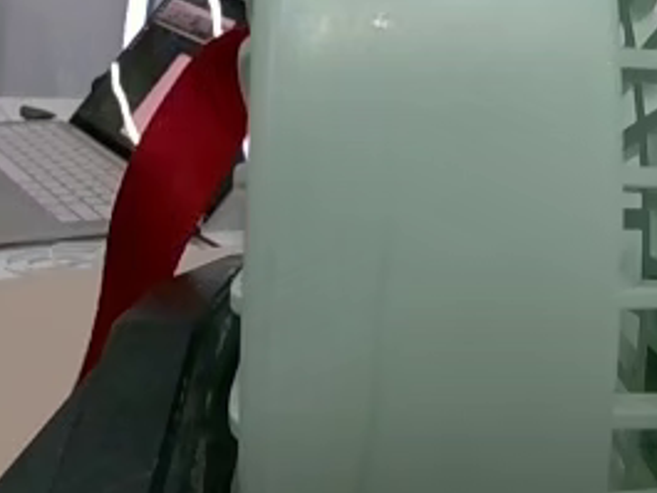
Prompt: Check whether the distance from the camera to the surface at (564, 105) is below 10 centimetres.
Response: Yep

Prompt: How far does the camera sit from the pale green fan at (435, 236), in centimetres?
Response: 6.2 centimetres

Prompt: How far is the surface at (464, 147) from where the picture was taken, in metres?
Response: 0.062 metres

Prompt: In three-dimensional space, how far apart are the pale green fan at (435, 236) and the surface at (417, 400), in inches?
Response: 0.4 inches

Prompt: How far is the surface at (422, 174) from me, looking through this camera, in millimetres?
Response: 62 millimetres

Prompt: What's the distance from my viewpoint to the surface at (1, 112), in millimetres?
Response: 1061 millimetres

